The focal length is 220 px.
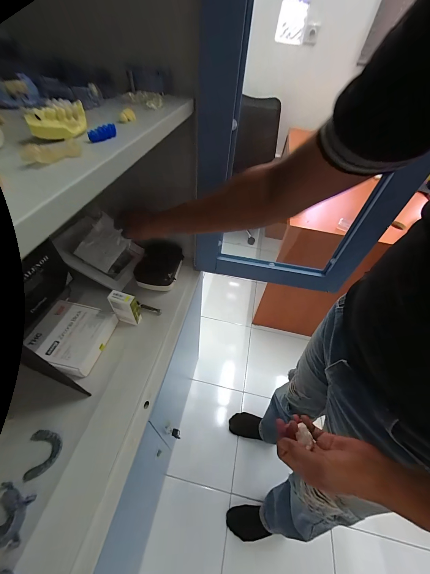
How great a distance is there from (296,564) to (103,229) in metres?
1.481

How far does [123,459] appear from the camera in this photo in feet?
1.283

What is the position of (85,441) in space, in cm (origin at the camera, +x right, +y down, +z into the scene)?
(-22.6, 26.9, 39.1)

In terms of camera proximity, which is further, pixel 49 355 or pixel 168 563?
pixel 168 563

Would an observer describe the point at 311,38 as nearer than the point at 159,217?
No

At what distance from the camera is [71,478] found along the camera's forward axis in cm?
36.0

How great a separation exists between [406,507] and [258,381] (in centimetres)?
158.6

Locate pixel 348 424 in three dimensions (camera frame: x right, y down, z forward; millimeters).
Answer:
(254, 260, 425)

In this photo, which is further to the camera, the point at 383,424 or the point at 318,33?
the point at 318,33

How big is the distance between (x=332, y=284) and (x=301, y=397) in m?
0.338

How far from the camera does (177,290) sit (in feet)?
1.966

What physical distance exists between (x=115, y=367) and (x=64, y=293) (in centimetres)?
26.3

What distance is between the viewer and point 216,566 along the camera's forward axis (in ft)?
2.709

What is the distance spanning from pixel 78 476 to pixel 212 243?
1.833 ft

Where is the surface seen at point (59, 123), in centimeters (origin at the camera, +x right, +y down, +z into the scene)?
(-14.6, -15.4, 21.1)

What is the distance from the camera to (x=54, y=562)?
0.992 feet

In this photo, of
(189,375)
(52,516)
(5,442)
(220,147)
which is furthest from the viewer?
(189,375)

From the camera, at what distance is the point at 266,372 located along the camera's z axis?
1.784 m

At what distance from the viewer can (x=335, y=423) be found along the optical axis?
45.0 cm

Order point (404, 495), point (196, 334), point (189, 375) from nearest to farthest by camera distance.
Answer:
point (404, 495)
point (189, 375)
point (196, 334)

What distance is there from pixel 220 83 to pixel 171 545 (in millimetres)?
1799

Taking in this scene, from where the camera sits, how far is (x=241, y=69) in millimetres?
366

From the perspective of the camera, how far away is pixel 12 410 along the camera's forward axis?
400 millimetres
